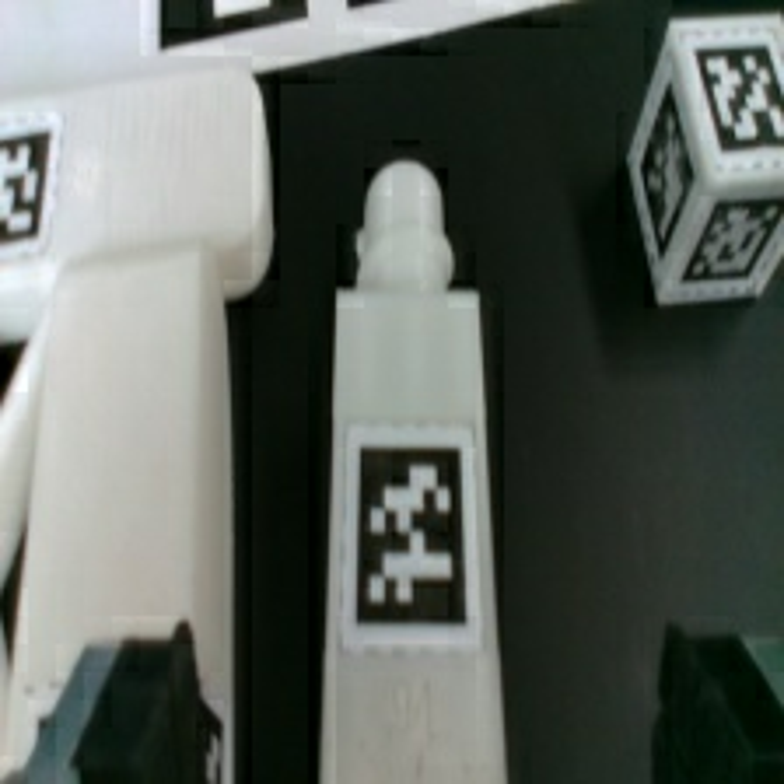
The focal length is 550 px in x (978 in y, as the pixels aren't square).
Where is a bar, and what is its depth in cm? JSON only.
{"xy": [414, 421], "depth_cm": 10.8}
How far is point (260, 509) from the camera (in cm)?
13.6
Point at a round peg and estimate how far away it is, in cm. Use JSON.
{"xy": [407, 218], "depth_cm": 12.8}
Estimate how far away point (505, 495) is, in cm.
13.8
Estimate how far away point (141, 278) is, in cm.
11.8
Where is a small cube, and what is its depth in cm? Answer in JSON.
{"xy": [719, 159], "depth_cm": 13.0}
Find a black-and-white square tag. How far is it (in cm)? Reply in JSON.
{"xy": [414, 533], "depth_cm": 10.1}
